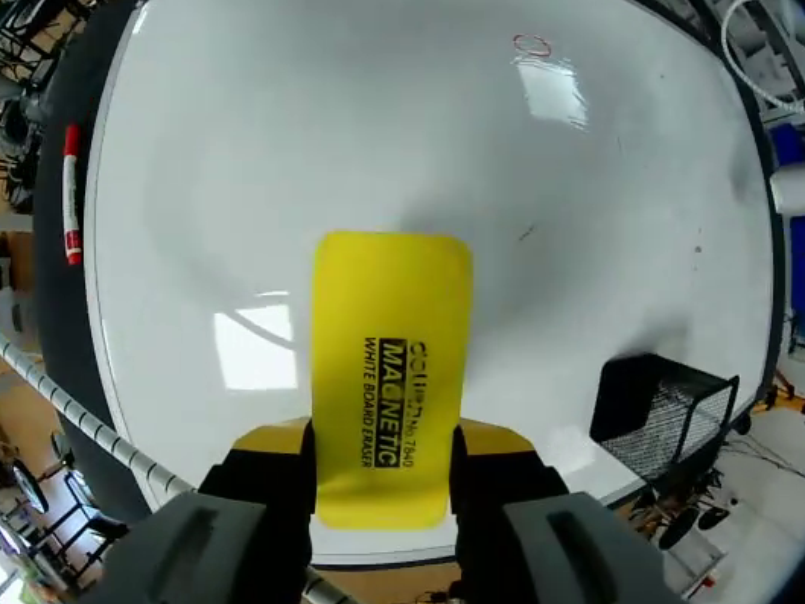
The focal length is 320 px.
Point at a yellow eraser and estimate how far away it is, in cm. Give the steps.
Position in the image: (391, 292)
Edges: (312, 381), (461, 381)
Apparent size = 461 - 312 = 149 px
Actual size ≈ 4.7 cm
Depth = focal length · actual size / apparent size = 320 · 4.7 / 149 = 10.1 cm
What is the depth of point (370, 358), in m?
0.094
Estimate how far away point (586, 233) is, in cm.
19.5
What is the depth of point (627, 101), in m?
0.190
